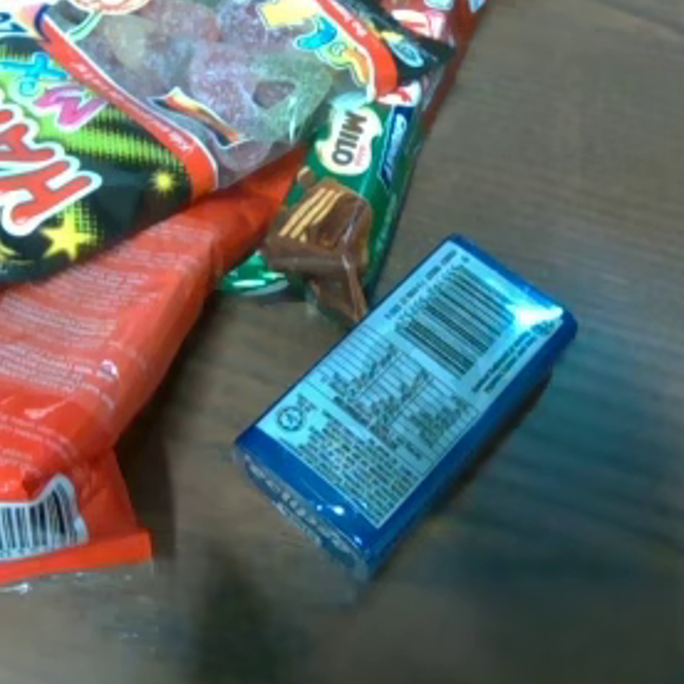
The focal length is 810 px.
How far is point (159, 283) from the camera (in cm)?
17.7
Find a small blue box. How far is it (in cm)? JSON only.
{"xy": [358, 449], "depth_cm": 16.9}
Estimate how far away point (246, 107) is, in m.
0.206
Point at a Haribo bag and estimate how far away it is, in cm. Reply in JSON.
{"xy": [55, 83], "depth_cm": 20.2}
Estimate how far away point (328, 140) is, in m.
0.212
